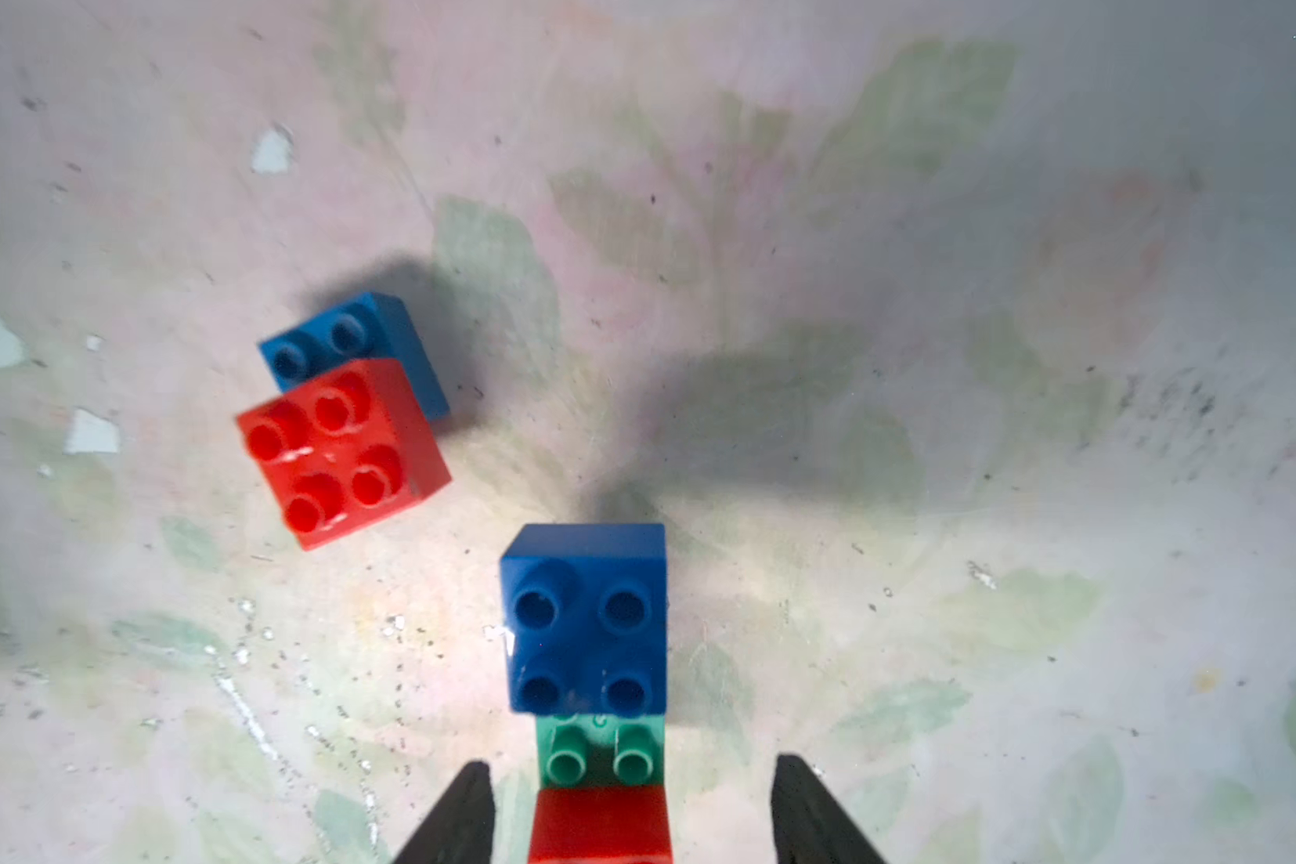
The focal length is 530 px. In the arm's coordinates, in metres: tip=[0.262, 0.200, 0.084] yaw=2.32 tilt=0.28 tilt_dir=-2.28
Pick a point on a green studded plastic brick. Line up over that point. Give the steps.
Green studded plastic brick: at (597, 753)
Going straight down, the gripper lands at: (628, 603)
Gap right in the picture ≈ -0.007 m
Gap up in the picture ≈ -0.018 m
Picture right, in the arm's axes = (cos(yaw), sin(yaw)) = (cos(2.32), sin(2.32)) = (-0.681, 0.732)
Picture up, in the arm's axes = (-sin(yaw), cos(yaw)) = (-0.732, -0.681)
Move = gap right × picture right + gap up × picture up = -0.007 × (-0.681, 0.732) + (-0.018) × (-0.732, -0.681) = (0.018, 0.007) m
New position = tip + move = (0.262, 0.200) + (0.018, 0.007) = (0.280, 0.207) m
Length of the move = √(0.018² + 0.007²) = 0.019 m
Lined up before the move (within 0.02 m)? 0.019 < 0.02, so yes
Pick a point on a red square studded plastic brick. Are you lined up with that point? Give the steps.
Red square studded plastic brick: at (600, 853)
Going straight down, the gripper lands at: (628, 603)
Gap right in the picture ≈ -0.005 m
Gap up in the picture ≈ -0.028 m
Picture right, in the arm's axes = (cos(yaw), sin(yaw)) = (cos(2.32), sin(2.32)) = (-0.681, 0.732)
Picture up, in the arm's axes = (-sin(yaw), cos(yaw)) = (-0.732, -0.681)
Move = gap right × picture right + gap up × picture up = -0.005 × (-0.681, 0.732) + (-0.028) × (-0.732, -0.681) = (0.024, 0.015) m
New position = tip + move = (0.262, 0.200) + (0.024, 0.015) = (0.286, 0.215) m
Length of the move = √(0.024² + 0.015²) = 0.028 m
Lined up (within 0.02 m)? 0.028 ≥ 0.02, so no
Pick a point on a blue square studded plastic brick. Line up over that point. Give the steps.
Blue square studded plastic brick: at (585, 618)
Going straight down, the gripper lands at: (628, 603)
Gap right in the picture ≈ -0.007 m
Gap up in the picture ≈ 0.025 m (measured in the arm's xy plane; from this camera angle, the point appears below the landing spot)
Picture right, in the arm's axes = (cos(yaw), sin(yaw)) = (cos(2.32), sin(2.32)) = (-0.681, 0.732)
Picture up, in the arm's axes = (-sin(yaw), cos(yaw)) = (-0.732, -0.681)
Move = gap right × picture right + gap up × picture up = -0.007 × (-0.681, 0.732) + 0.025 × (-0.732, -0.681) = (-0.014, -0.022) m
New position = tip + move = (0.262, 0.200) + (-0.014, -0.022) = (0.248, 0.178) m
Length of the move = √((-0.014)² + (-0.022)²) = 0.026 m
Lined up before the move (within 0.02 m)? 0.026 ≥ 0.02, so no
